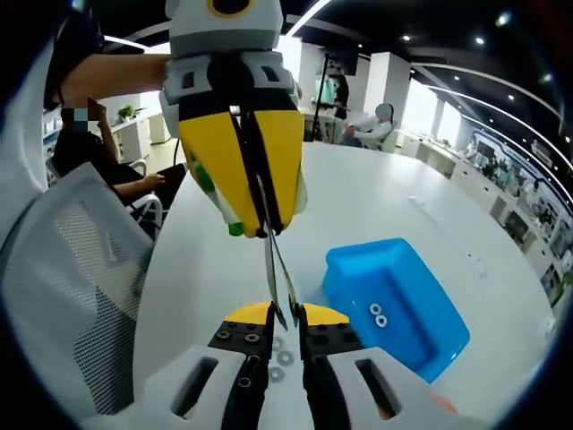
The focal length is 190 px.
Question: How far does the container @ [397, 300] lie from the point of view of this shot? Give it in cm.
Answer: Looks like 19.7 centimetres.

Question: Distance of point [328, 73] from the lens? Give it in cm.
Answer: 147.2 centimetres.

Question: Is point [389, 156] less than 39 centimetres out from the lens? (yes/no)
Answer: no

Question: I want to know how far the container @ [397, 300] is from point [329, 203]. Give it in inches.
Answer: Approximately 8.9 inches.

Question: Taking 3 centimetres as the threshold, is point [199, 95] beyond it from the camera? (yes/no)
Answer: yes

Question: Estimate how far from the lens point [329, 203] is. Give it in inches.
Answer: Close to 14.5 inches.

